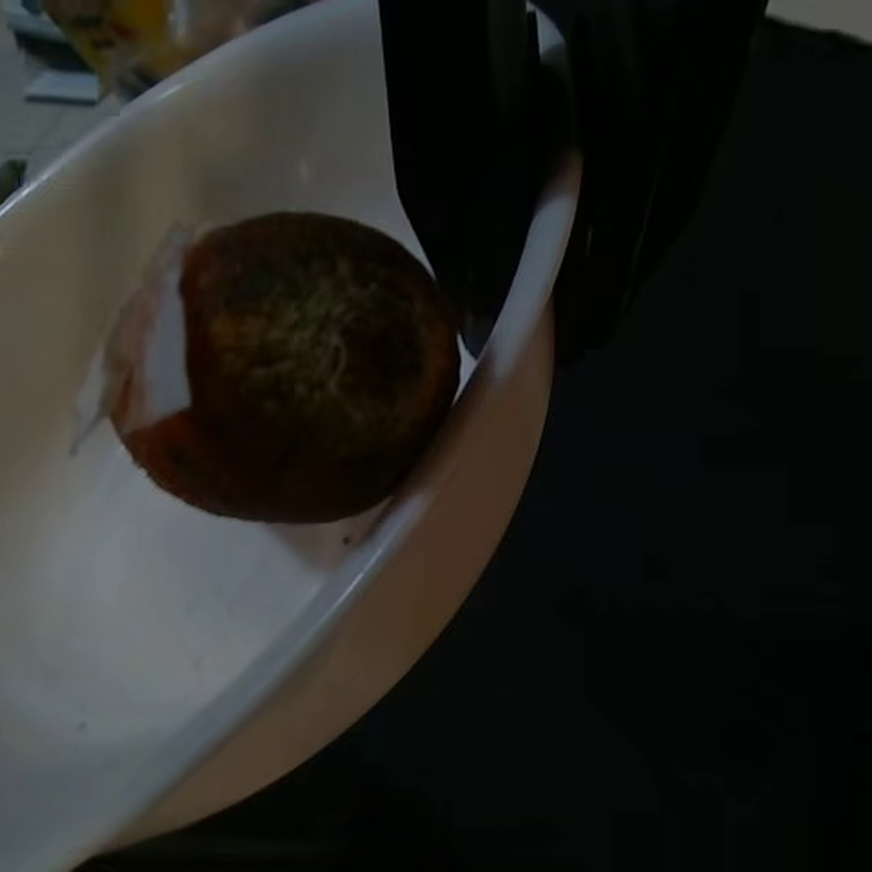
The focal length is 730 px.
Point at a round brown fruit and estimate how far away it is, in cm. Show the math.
Position in the image: (320, 331)
Opposite edges: (233, 517), (364, 227)
Size in pixels = √((364 − 233)² + (517 − 227)²) = 318 px
Real size ≈ 3.6 cm
Distance = focal length × real size / size in pixels = 730 × 3.6 / 318 = 8.3 cm
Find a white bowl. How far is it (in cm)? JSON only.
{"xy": [115, 654], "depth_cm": 14.2}
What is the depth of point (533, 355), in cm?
7.5
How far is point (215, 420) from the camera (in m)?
0.075
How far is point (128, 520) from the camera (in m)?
0.158
